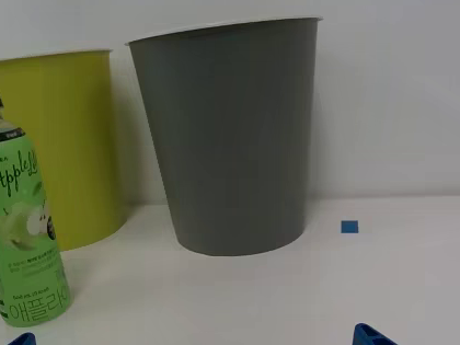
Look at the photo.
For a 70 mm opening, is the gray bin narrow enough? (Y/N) N
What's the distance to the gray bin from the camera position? roughly 413 mm
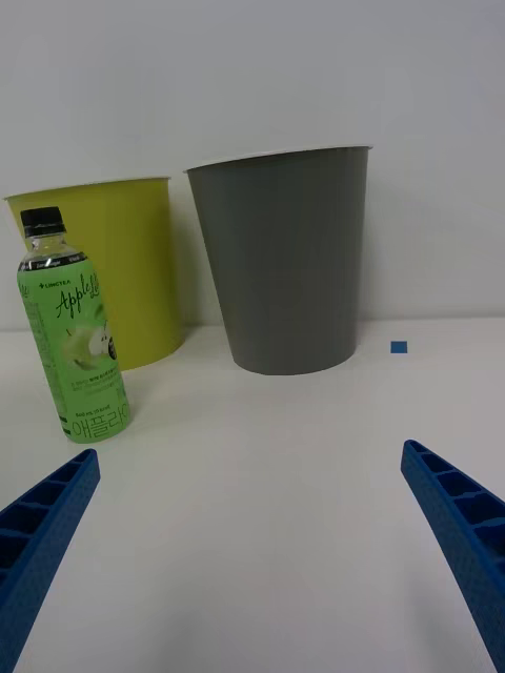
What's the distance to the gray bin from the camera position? roughly 413 mm
